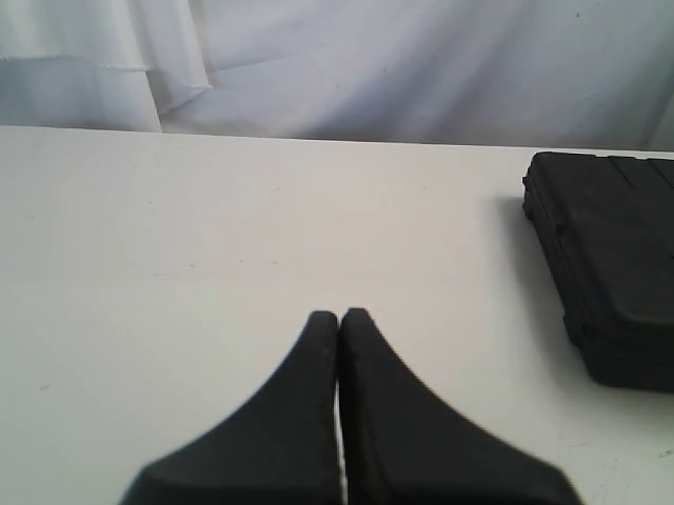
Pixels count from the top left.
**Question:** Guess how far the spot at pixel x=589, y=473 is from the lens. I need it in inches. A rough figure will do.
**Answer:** ~12 inches.

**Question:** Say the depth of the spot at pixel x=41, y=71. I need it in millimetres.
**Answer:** ~766 millimetres.

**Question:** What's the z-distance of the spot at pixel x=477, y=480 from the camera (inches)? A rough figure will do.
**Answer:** ~2 inches.

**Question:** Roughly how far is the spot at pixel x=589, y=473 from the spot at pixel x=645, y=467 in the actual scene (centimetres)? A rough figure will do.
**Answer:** ~3 centimetres.

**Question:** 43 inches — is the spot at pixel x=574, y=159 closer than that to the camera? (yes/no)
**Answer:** Yes.

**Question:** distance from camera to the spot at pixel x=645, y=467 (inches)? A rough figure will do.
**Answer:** ~12 inches.

